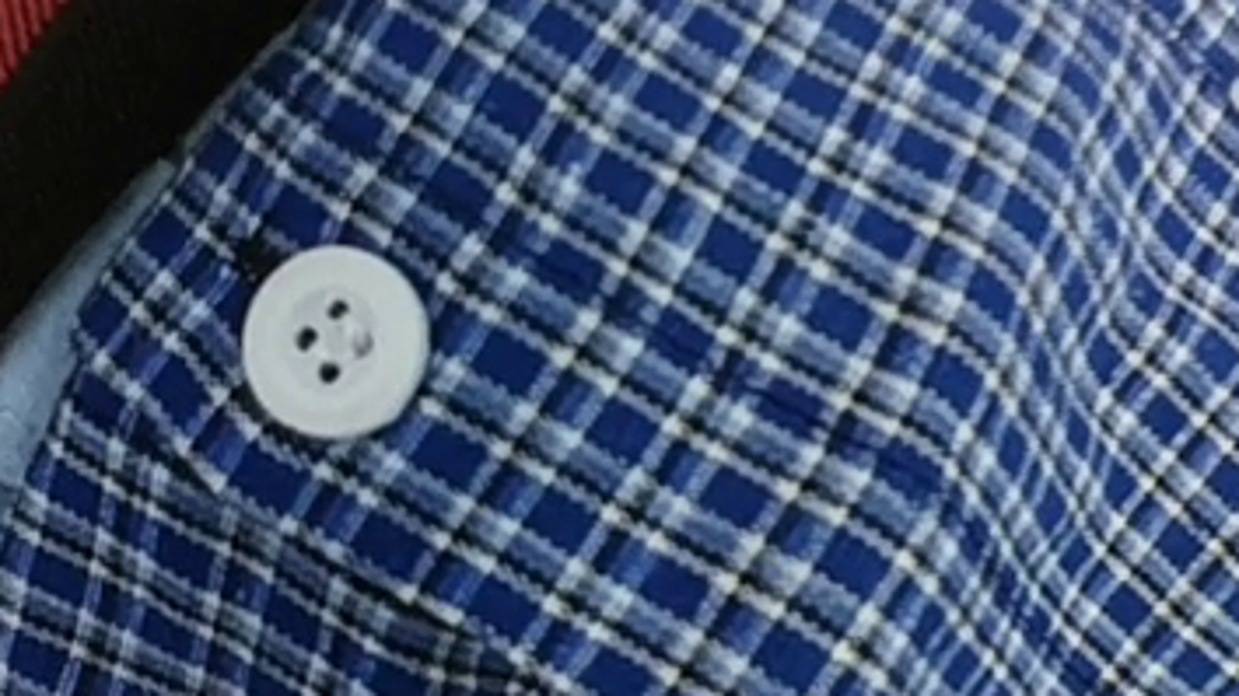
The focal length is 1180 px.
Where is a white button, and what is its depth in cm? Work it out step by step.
Pixel: (334, 323)
Edge pixels: (336, 246), (336, 438)
Size in pixels = 438 - 246 = 192 px
True size ≈ 1.3 cm
Distance from the camera = focal length * true size / size in pixels = 1180 * 1.3 / 192 = 8.0 cm
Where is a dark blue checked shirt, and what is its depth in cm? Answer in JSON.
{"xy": [1041, 141], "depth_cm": 9.0}
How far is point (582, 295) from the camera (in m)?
0.083
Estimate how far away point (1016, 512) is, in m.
0.090
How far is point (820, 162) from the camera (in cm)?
8.6
